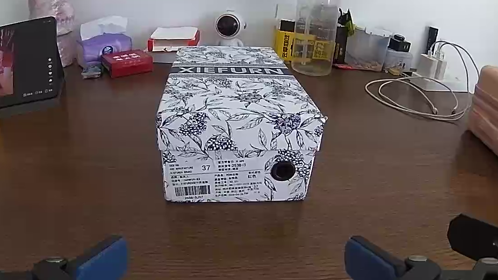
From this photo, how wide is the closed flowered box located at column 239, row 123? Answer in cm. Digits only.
15.8
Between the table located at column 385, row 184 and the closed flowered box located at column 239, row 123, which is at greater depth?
table
